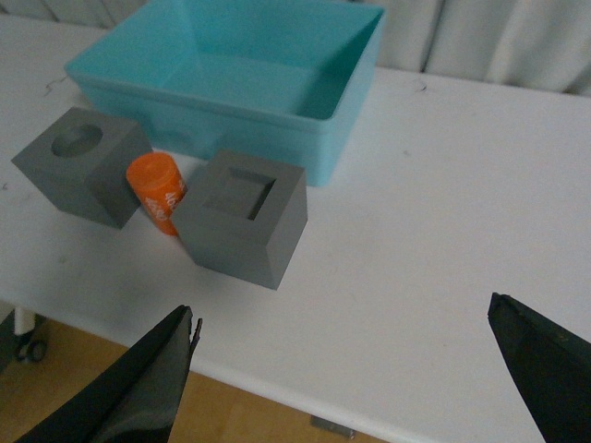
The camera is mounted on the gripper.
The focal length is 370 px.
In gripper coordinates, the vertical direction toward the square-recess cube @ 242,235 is down.
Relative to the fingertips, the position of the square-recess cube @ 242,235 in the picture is higher.
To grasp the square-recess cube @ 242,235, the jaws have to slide left.
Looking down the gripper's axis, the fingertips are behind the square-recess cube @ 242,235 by 17.3 centimetres.
